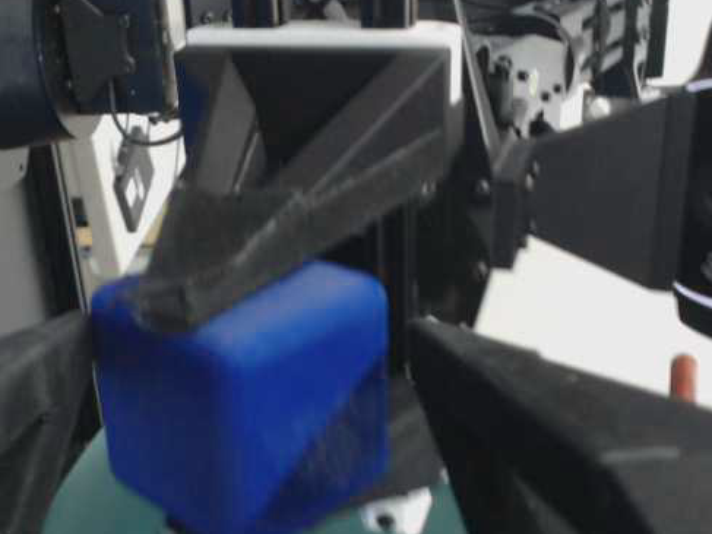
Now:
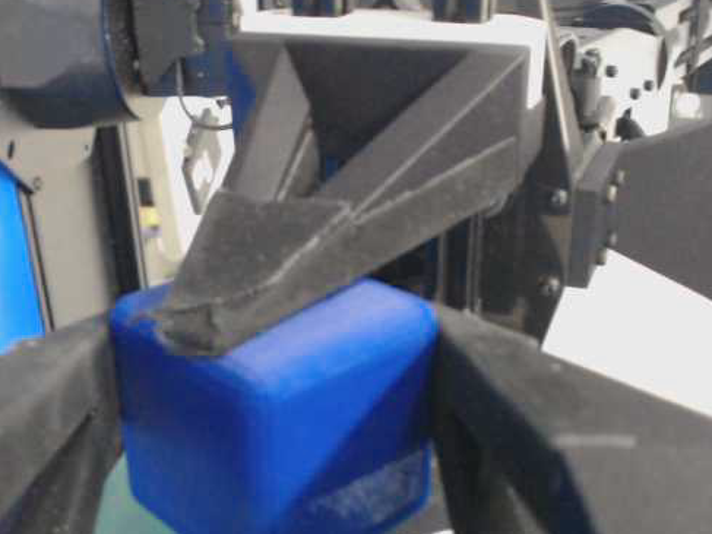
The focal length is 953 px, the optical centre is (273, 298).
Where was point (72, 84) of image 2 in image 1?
[6, 105]
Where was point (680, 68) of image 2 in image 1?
[586, 71]
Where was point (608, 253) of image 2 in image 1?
[529, 238]
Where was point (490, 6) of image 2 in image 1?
[412, 14]
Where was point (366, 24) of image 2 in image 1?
[302, 33]
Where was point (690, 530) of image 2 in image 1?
on the gripper
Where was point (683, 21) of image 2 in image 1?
[586, 28]
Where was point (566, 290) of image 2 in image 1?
[493, 273]
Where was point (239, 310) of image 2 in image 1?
[208, 289]
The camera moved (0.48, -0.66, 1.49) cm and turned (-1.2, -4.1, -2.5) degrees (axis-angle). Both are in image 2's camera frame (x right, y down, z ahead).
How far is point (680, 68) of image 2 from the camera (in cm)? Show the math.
Same point in image 1: (586, 71)
Lens distortion: small
Without the rotation = (586, 71) rotated by (1.2, 4.1, 2.5) degrees = (676, 59)
Disparity in y = 59 - 68 = -9 px, too small to triangulate
Estimated depth ≈ 43.0 cm
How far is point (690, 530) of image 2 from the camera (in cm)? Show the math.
Same point in image 1: it moves with the camera, so can't triangulate
Estimated depth ≈ 7.9 cm
